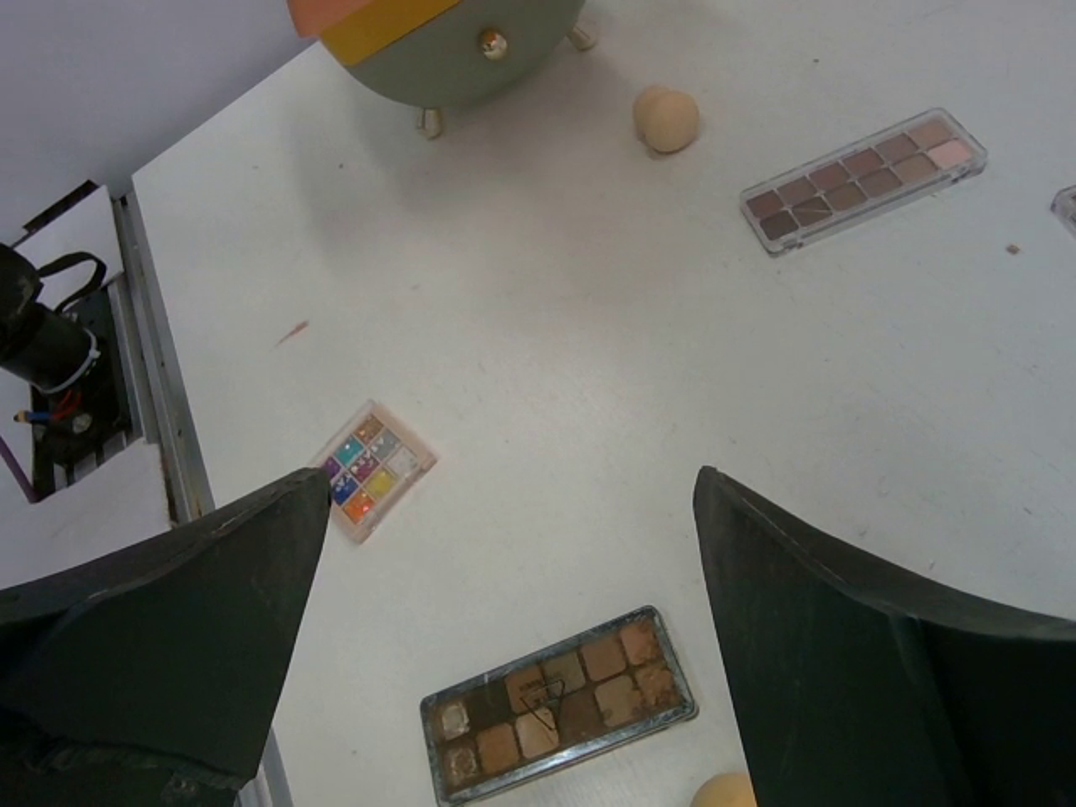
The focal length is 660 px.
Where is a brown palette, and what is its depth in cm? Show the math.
Location: (559, 701)
Edges: (528, 656), (571, 764)
Apparent size = sqrt((571 - 528)^2 + (764 - 656)^2) = 116 px
Real size ≈ 5.2 cm
Depth = focal length * real size / apparent size = 660 * 5.2 / 116 = 29.6 cm
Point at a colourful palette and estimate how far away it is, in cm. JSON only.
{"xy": [374, 469], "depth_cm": 42.1}
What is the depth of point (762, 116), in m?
0.456
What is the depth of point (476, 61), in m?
0.523
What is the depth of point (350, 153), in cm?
61.8
